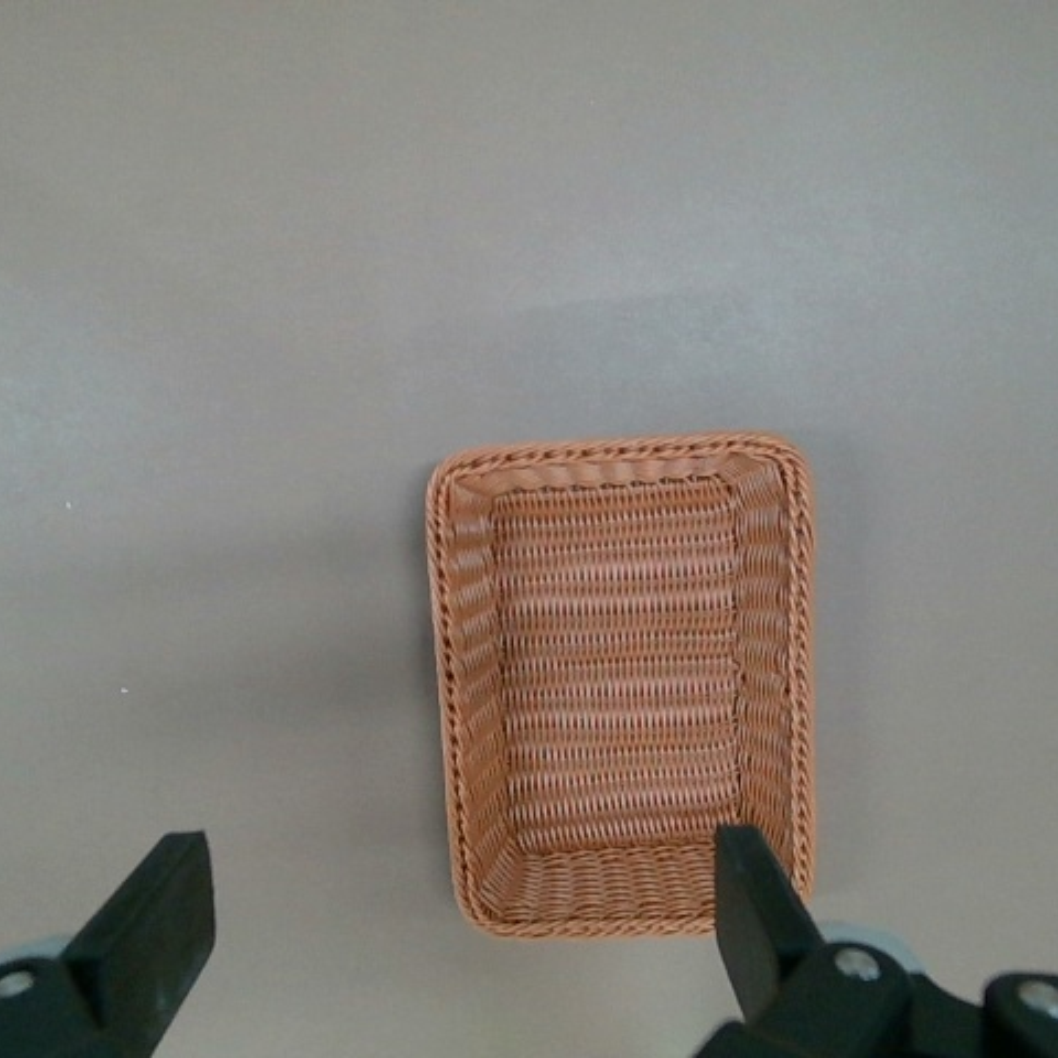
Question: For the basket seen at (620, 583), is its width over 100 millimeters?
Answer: yes

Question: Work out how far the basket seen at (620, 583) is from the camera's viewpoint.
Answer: 608 millimeters

